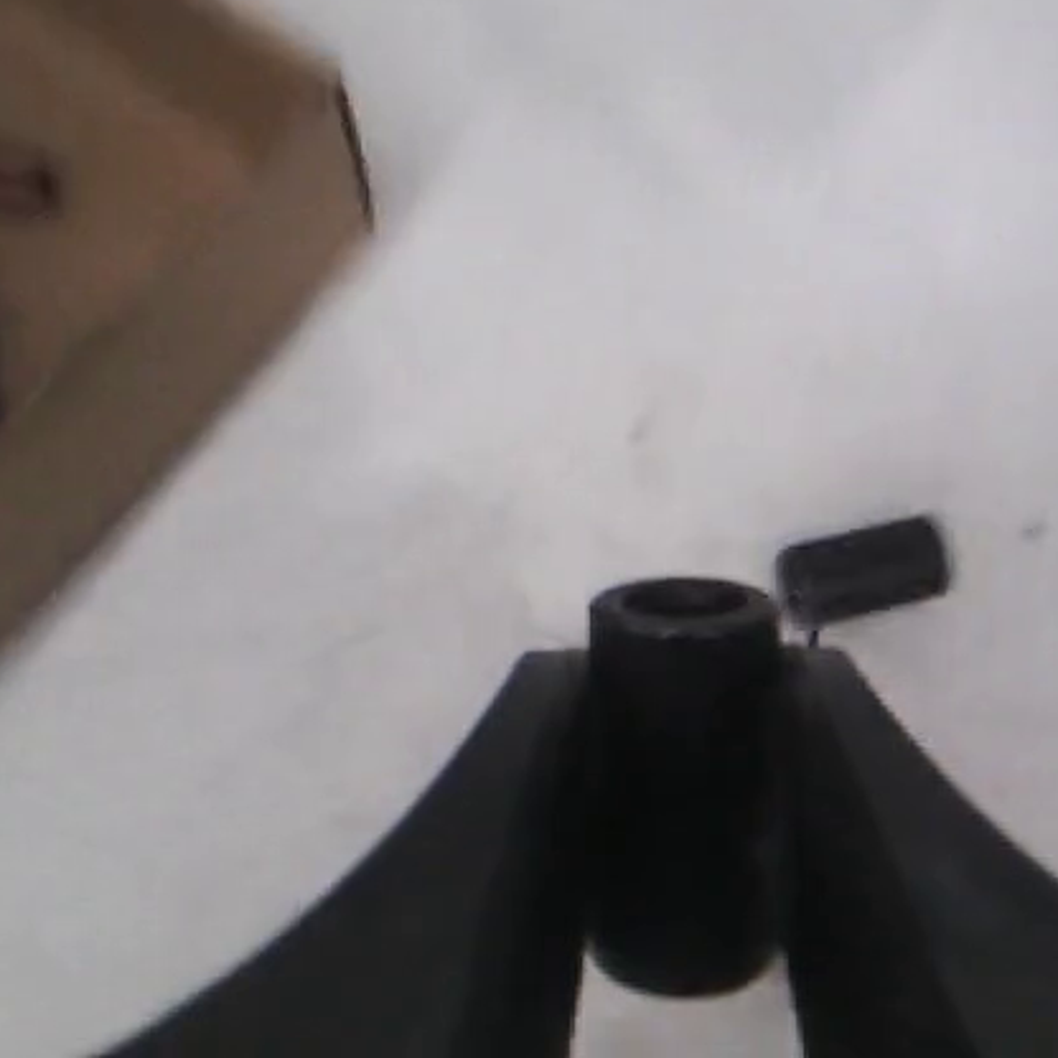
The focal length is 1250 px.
Depth reading at the sleeve, in cm? Just the number.
10.5
Measured side to side, is the sleeve larger than 3 cm? (yes/no)
No.
How long is the sleeve, in cm? Just the number.
3.5
